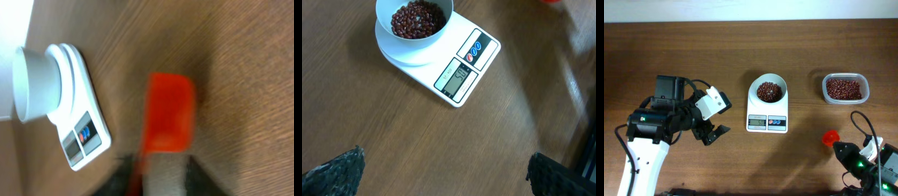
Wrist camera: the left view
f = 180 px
Q: How far is the orange scoop at (169, 111) laterally from where the fingertips are?
A: Right 0.5 centimetres.
Q: how far forward along the gripper's axis is the orange scoop at (169, 111) relative to the finger tips
A: Roughly 3.0 centimetres.
Q: In this camera frame, is the orange scoop at (169, 111) above or below where the gripper is pointing, i.e. should it move up or down?
A: Up.
